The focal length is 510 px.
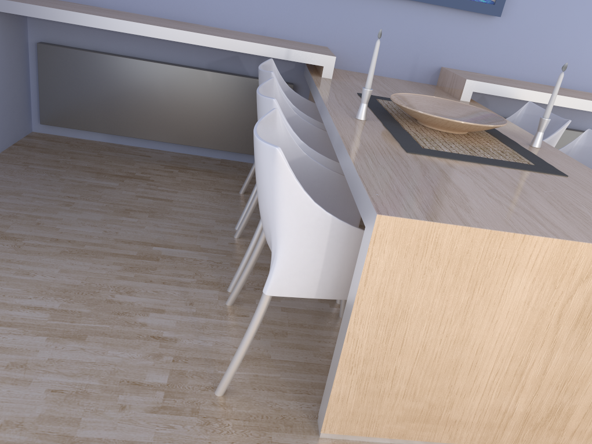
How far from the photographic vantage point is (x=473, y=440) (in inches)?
60.1

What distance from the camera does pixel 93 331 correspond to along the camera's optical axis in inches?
68.2

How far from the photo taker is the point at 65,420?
1.39 meters

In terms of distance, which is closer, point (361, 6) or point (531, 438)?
point (531, 438)

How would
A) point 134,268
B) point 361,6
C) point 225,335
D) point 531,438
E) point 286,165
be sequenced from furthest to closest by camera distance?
1. point 361,6
2. point 134,268
3. point 225,335
4. point 531,438
5. point 286,165

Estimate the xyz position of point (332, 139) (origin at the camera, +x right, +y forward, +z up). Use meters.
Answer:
(0.14, 1.92, 0.31)

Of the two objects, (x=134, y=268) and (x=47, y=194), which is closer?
(x=134, y=268)

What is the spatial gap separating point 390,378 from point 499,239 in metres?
0.48

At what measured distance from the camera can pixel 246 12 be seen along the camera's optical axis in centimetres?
315

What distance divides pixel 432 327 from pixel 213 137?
2393 millimetres

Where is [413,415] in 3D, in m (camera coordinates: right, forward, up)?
(0.33, 1.47, -0.55)

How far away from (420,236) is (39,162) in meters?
2.50

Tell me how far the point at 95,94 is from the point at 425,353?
2716 millimetres

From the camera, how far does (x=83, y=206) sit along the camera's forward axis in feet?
8.38

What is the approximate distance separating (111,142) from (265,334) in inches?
85.0

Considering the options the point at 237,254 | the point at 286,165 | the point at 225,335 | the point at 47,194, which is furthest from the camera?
the point at 47,194

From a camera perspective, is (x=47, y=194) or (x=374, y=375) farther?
(x=47, y=194)

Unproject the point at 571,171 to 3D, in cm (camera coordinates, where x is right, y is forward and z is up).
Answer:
(101, 189, 19)

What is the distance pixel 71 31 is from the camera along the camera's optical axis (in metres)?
3.14

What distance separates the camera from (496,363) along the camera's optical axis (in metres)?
1.40

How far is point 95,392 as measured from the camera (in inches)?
59.0

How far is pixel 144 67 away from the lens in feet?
10.4

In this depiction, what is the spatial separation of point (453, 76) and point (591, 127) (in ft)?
3.98
